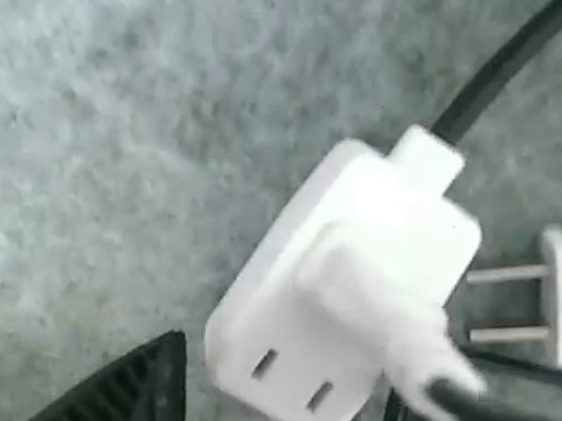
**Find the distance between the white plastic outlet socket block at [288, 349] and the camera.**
11.8 cm

